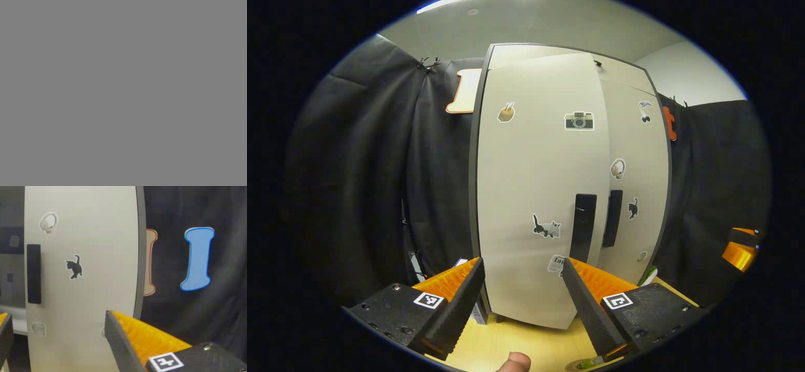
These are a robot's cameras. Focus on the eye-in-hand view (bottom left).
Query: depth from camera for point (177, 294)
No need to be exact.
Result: 92 centimetres.
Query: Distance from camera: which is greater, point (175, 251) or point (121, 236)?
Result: Point (175, 251).
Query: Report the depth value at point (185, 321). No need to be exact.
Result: 99 centimetres.
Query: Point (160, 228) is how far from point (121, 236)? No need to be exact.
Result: 45 centimetres.
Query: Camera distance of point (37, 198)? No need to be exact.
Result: 38 centimetres.
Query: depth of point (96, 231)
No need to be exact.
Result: 41 centimetres.
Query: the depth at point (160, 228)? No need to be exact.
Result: 80 centimetres.
